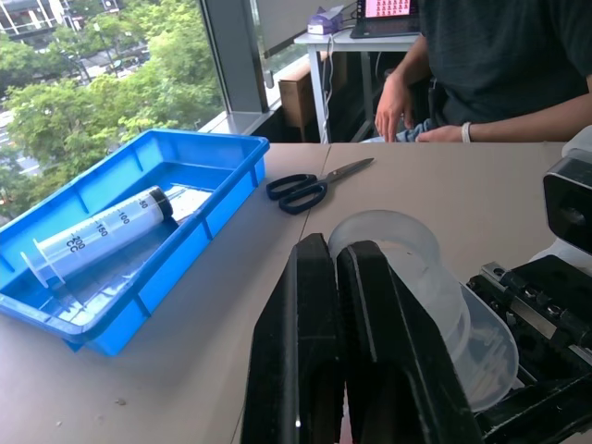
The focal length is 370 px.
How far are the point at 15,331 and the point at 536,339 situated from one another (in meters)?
0.453

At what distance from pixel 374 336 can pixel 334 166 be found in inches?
19.78

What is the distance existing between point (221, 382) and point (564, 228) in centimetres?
26.6

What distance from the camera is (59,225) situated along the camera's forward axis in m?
0.484

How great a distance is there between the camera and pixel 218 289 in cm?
38.9

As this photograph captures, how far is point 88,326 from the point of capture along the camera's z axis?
0.314m

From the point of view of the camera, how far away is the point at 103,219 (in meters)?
0.430

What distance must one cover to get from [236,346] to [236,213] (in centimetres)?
20.2

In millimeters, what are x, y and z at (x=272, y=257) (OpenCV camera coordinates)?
(-29, 34, 418)

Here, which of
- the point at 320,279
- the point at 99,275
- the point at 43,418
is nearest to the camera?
the point at 320,279

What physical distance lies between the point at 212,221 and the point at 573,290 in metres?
0.367

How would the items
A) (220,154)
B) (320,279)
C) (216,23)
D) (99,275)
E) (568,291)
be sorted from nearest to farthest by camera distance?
(320,279) → (568,291) → (99,275) → (220,154) → (216,23)

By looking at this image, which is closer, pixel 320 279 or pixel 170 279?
pixel 320 279

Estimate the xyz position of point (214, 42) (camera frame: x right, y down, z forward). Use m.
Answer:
(-0.272, -0.597, 1.191)

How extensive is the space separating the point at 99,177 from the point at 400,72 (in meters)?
0.668

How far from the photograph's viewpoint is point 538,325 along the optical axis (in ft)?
0.497

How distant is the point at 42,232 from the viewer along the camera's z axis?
46.7 centimetres

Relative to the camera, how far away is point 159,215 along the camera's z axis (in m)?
0.461

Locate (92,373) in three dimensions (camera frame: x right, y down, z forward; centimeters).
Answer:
(-18.4, 13.0, 33.0)

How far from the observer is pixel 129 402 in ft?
0.998

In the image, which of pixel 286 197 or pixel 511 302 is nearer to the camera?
pixel 511 302

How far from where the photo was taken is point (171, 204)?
471mm
